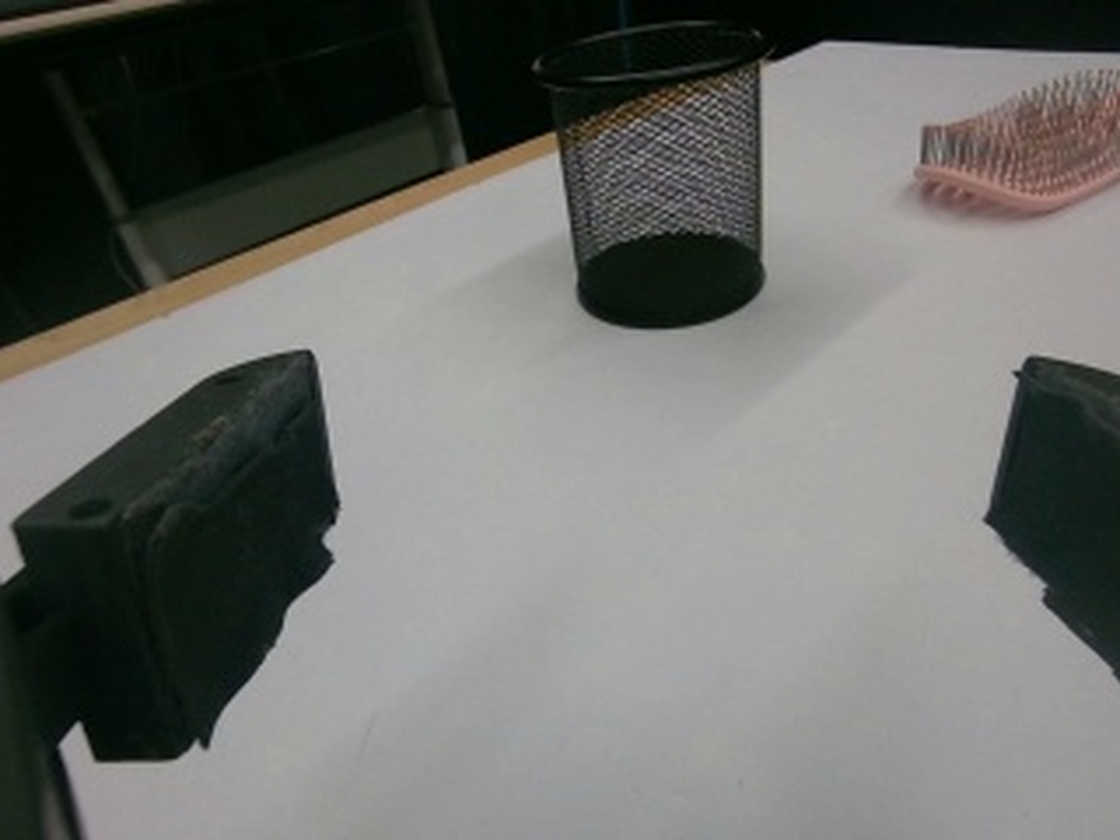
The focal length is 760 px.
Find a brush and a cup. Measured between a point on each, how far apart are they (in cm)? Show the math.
Brush: at (1065, 131), depth ~ 37.4 cm
Cup: at (666, 169), depth ~ 27.5 cm
Offset across the image ~ 21.2 cm
Depth offset = 37.4 - 27.5 = 9.9 cm
Distance = sqrt(offset across the image**2 + depth offset**2) = sqrt(21.2**2 + 9.9**2) = 23.4 cm
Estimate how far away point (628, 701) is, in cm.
17.6
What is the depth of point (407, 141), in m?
1.837
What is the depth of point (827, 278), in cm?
33.3
